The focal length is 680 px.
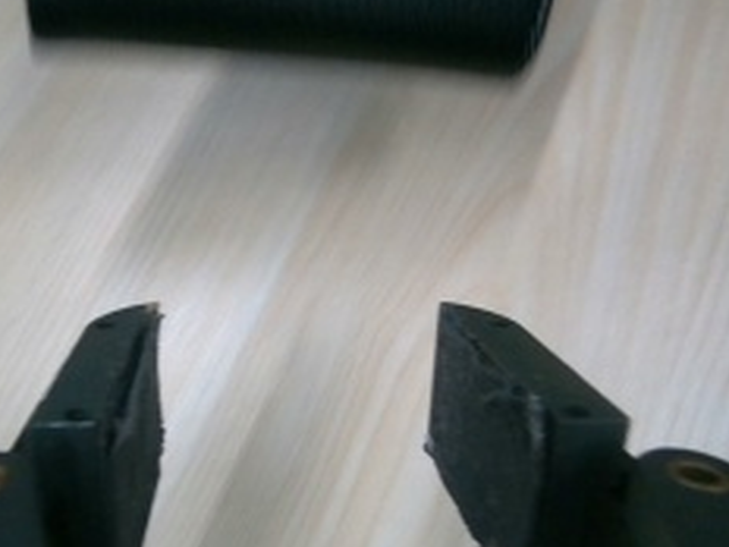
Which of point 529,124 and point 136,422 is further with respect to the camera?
point 529,124

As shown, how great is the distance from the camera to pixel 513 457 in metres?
0.081

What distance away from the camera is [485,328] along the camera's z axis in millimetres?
98

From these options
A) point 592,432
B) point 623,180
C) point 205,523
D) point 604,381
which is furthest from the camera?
point 623,180

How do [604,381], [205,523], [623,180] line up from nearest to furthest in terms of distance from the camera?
[205,523], [604,381], [623,180]

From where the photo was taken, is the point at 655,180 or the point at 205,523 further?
the point at 655,180

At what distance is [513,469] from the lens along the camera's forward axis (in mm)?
81

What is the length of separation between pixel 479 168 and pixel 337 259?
0.045 metres

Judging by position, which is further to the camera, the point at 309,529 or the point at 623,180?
the point at 623,180

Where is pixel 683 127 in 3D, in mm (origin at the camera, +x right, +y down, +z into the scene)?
(81, -38, 196)

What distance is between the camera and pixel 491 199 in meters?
0.181

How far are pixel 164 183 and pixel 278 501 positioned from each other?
0.084 metres

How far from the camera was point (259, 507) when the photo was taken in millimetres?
146

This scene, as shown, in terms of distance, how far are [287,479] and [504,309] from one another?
6.5cm

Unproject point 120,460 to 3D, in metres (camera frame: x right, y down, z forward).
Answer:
(-0.027, 0.021, 0.072)

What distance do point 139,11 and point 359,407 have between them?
0.095 metres

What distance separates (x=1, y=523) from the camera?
5.8cm

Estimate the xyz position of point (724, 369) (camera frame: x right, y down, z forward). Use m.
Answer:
(0.081, 0.023, 0.172)

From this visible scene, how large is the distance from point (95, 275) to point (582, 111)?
0.439 feet

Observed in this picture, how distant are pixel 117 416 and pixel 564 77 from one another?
0.163 meters

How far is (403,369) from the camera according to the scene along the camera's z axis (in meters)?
0.162

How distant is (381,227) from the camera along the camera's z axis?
0.174 meters

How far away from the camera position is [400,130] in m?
0.186
